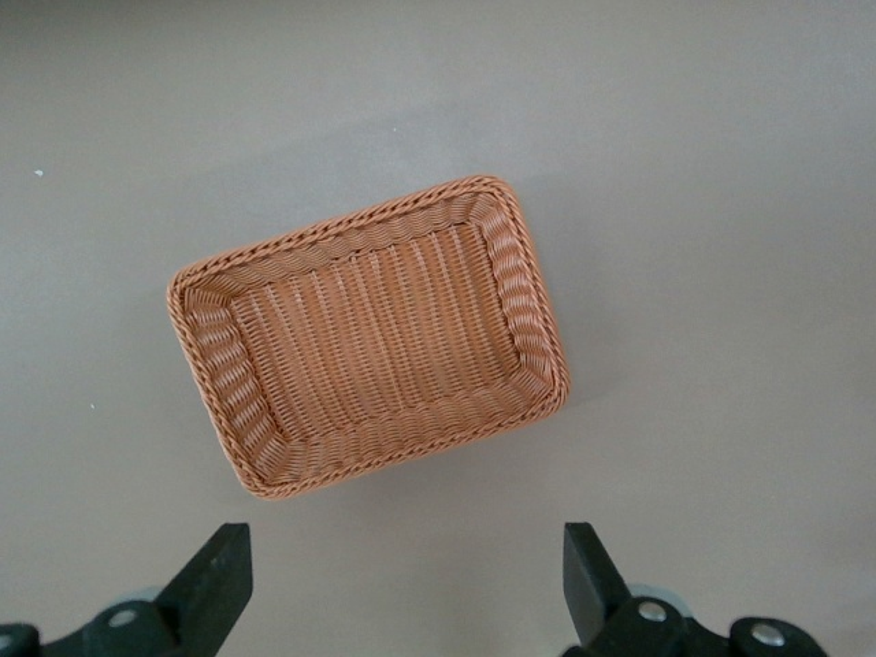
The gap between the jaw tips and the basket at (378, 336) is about 405 mm.
